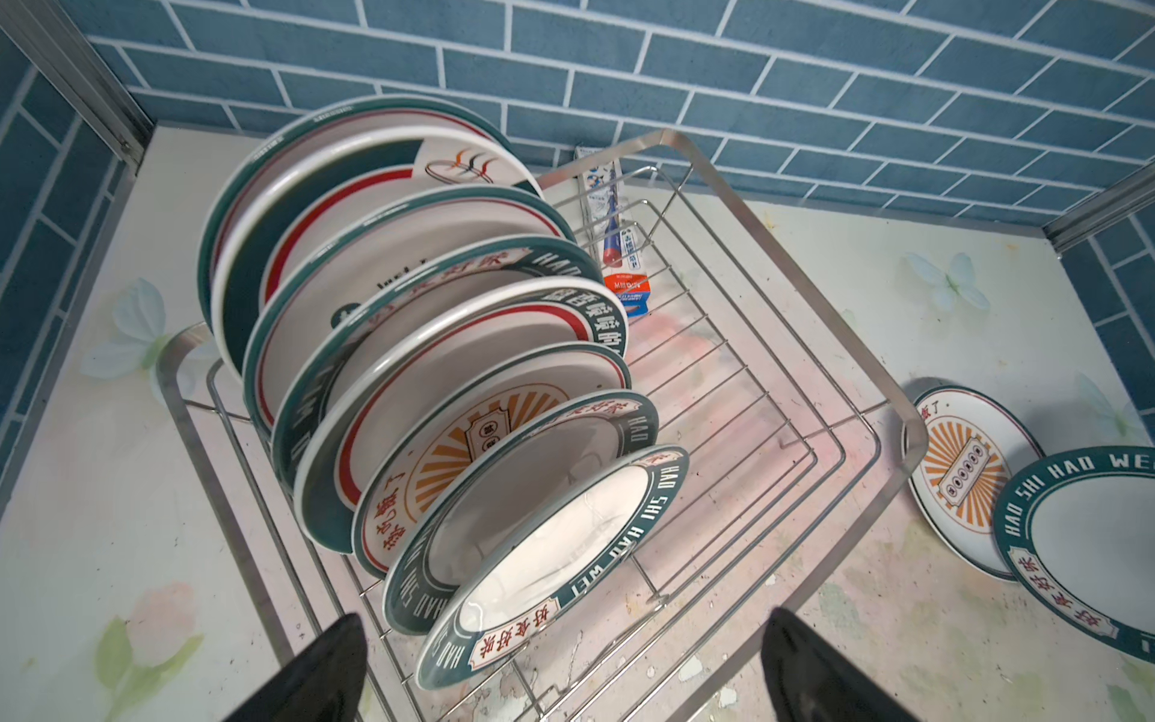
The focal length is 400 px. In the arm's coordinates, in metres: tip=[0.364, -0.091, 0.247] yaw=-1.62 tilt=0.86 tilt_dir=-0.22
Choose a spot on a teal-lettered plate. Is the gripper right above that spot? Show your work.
Teal-lettered plate: pixel (351, 116)
Where the gripper would land: (506, 594)
Gap right in the image ≈ -0.084 m
Gap up in the image ≈ 0.185 m
Image right, in the arm's axes = (cos(yaw), sin(yaw)) = (cos(-1.62), sin(-1.62)) = (-0.049, -0.999)
Image up, in the arm's axes = (-sin(yaw), cos(yaw)) = (0.999, -0.049)
Move = gap right · image right + gap up · image up = -0.084 · (-0.049, -0.999) + 0.185 · (0.999, -0.049) = (0.189, 0.075) m
Goal = tip + move = (0.364, -0.091) + (0.189, 0.075) = (0.553, -0.016) m
Length of the move = √(0.189² + 0.075²) = 0.203 m
Lined up (within 0.02 m)? 0.203 ≥ 0.02, so no
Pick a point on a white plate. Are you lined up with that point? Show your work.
White plate: pixel (551, 560)
Where the gripper would land: (506, 594)
Gap right in the image ≈ 0.029 m
Gap up in the image ≈ 0.017 m
Image right, in the arm's axes = (cos(yaw), sin(yaw)) = (cos(-1.62), sin(-1.62)) = (-0.049, -0.999)
Image up, in the arm's axes = (-sin(yaw), cos(yaw)) = (0.999, -0.049)
Move = gap right · image right + gap up · image up = 0.029 · (-0.049, -0.999) + 0.017 · (0.999, -0.049) = (0.016, -0.030) m
Goal = tip + move = (0.364, -0.091) + (0.016, -0.030) = (0.380, -0.121) m
Length of the move = √(0.016² + (-0.030)²) = 0.034 m
Lined up (within 0.02 m)? 0.034 ≥ 0.02, so no
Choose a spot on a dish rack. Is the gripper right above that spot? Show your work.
Dish rack: pixel (752, 364)
Where the gripper would land: (506, 594)
Gap right in the image ≈ 0.250 m
Gap up in the image ≈ 0.193 m
Image right, in the arm's axes = (cos(yaw), sin(yaw)) = (cos(-1.62), sin(-1.62)) = (-0.049, -0.999)
Image up, in the arm's axes = (-sin(yaw), cos(yaw)) = (0.999, -0.049)
Move = gap right · image right + gap up · image up = 0.250 · (-0.049, -0.999) + 0.193 · (0.999, -0.049) = (0.181, -0.259) m
Goal = tip + move = (0.364, -0.091) + (0.181, -0.259) = (0.545, -0.350) m
Length of the move = √(0.181² + (-0.259)²) = 0.316 m
Lined up (within 0.02 m)? 0.316 ≥ 0.02, so no
